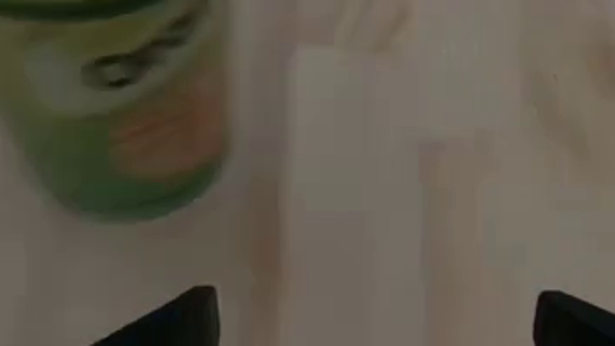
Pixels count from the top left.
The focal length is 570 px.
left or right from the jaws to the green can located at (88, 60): left
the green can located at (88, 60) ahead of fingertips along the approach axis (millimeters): 14
